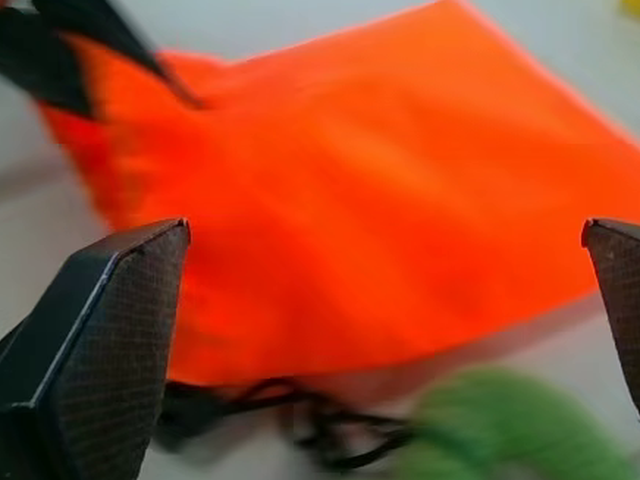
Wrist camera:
Q1. Estimate the real-world distance between the spot at (389, 82) and the spot at (157, 87). Answer in millimeters.
A1. Around 89mm

Q2. Give me the depth of the spot at (72, 332). Answer in millimeters.
A2. Around 64mm

Q3. what depth is the spot at (511, 383) at
Answer in millimeters.
A3. Around 140mm

Q4. Judging from the image, how far is the spot at (91, 355) from the spot at (72, 332) (millimeters)?
A4. Around 4mm

Q5. What's the depth of the spot at (157, 87) in this frame (millimeters)?
A5. Around 177mm

Q6. Order the spot at (386, 373) and the spot at (91, 355) by distance to the camera: which is closest?
A6. The spot at (91, 355)

